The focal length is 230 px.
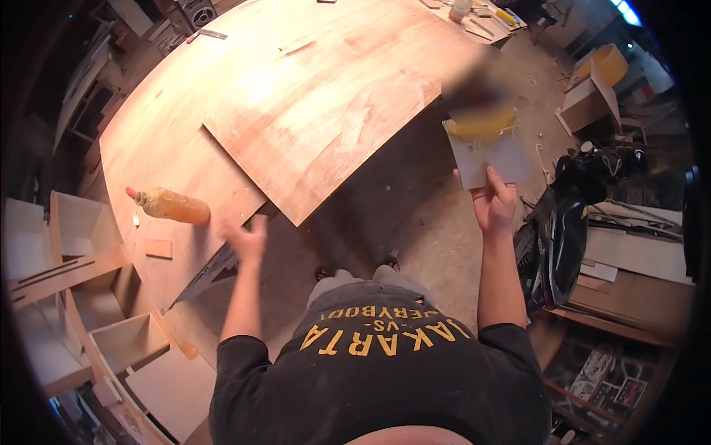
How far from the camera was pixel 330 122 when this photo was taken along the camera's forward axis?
2.182ft

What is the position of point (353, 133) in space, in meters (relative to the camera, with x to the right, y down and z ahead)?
(0.002, -0.277, 0.662)

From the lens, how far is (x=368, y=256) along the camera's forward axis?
1490 mm

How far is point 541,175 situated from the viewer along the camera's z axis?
161.6cm

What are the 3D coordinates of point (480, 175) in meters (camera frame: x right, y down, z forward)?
(0.221, -0.085, 0.343)

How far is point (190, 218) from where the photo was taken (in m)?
0.557

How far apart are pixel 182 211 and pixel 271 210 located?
0.429 m

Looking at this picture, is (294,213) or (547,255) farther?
(547,255)

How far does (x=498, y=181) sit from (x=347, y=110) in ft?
1.727

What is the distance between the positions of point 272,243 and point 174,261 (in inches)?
30.98

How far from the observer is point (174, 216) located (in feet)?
1.602

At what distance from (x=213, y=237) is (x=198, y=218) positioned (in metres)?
0.088

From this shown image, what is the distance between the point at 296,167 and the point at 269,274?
981 millimetres

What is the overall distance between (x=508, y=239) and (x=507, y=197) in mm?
82

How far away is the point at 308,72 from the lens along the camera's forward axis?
674 mm

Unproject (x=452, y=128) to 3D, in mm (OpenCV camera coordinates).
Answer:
(162, -156, 321)

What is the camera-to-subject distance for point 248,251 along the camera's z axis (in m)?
0.505

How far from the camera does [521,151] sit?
162.0cm

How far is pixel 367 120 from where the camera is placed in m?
0.666
